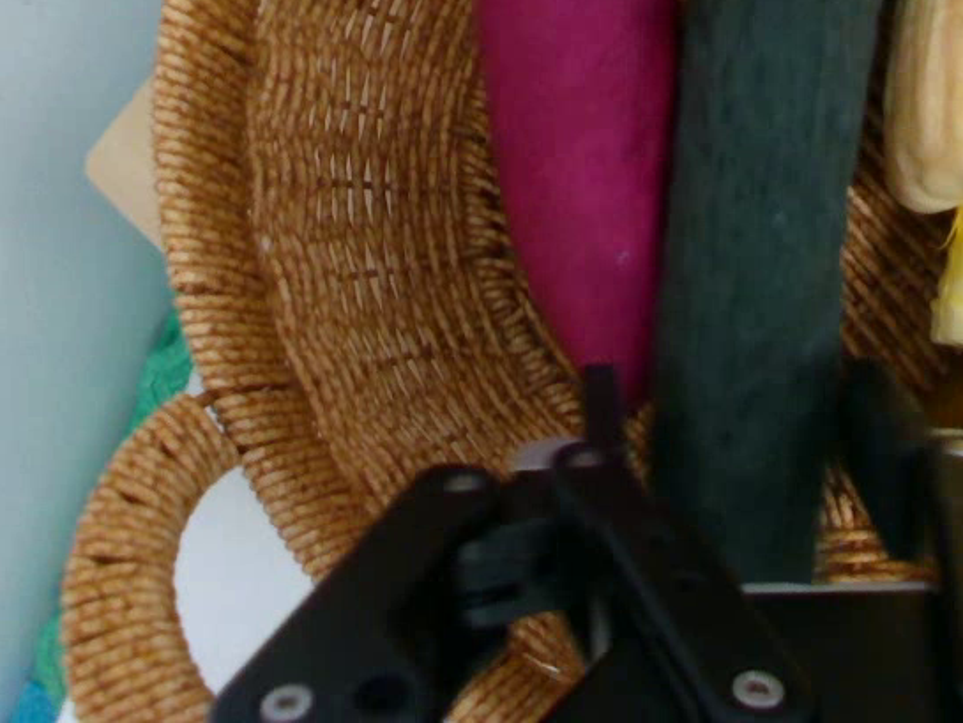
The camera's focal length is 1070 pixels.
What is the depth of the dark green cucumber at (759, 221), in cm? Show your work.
Physical span ~ 3.2 cm
Edge pixels: (670, 212), (845, 230)
Span in pixels = sqrt((845 - 670)**2 + (230 - 212)**2) = 176 px
Distance from the camera = focal length * physical span / span in pixels = 1070 * 3.2 / 176 = 19.5 cm
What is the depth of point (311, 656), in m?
0.107
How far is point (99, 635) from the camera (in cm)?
17.4
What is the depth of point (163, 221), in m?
0.211
